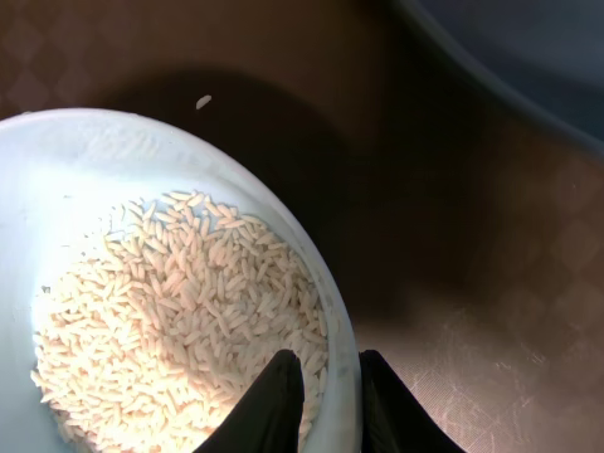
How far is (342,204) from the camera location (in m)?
0.125

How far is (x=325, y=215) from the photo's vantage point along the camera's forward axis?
4.96 inches

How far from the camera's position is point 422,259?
122mm

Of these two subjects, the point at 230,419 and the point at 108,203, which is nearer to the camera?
the point at 230,419

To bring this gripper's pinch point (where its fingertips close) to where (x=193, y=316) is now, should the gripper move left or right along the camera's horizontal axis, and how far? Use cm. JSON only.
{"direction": "left", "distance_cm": 3.6}

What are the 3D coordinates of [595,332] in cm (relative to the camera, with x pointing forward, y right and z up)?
(11.5, 8.7, -3.1)

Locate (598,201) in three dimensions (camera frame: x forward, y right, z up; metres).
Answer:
(0.113, 0.086, 0.007)

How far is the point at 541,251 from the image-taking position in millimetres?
117

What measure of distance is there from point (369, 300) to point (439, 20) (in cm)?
8.5

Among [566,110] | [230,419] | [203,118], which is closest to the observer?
[230,419]

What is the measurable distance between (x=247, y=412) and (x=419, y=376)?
0.075 meters

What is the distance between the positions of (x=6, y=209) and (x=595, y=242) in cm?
16.5

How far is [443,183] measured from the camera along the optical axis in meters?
0.120

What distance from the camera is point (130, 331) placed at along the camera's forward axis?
0.124 meters

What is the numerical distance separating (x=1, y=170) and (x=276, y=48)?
0.265 feet

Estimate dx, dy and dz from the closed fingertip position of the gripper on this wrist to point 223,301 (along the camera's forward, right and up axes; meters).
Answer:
(0.026, -0.027, 0.012)

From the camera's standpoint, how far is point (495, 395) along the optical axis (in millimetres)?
121

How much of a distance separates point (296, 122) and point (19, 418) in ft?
0.396

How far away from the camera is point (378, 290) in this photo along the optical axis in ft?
0.409

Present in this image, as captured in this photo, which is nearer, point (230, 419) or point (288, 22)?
point (230, 419)

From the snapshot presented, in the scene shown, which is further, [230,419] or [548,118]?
[548,118]

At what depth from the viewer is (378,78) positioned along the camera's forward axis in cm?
12.2

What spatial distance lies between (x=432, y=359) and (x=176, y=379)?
77mm

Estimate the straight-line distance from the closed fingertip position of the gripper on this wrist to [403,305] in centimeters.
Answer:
4.0

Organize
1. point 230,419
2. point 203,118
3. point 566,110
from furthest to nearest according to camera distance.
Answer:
1. point 203,118
2. point 566,110
3. point 230,419

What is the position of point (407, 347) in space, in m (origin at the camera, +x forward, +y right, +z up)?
(0.124, 0.032, -0.037)

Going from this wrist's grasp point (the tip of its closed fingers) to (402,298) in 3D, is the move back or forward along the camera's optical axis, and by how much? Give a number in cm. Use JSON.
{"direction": "forward", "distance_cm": 2.8}
